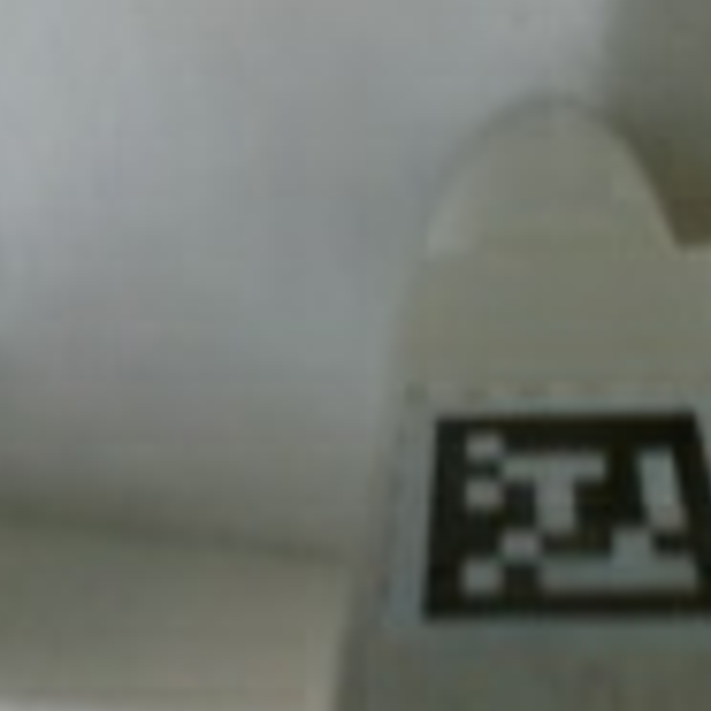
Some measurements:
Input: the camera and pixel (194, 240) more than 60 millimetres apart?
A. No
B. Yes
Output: B
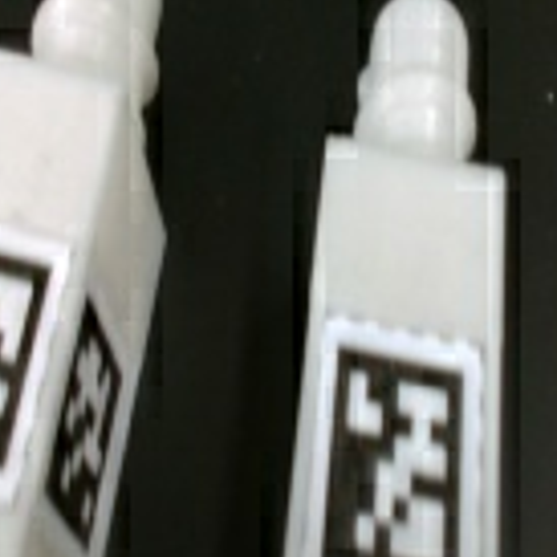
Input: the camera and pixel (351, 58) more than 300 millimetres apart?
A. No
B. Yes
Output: A
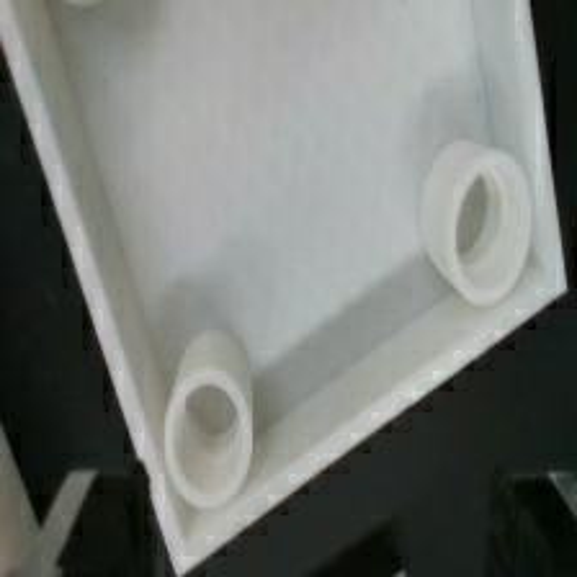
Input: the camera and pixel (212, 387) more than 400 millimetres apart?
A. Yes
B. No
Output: B
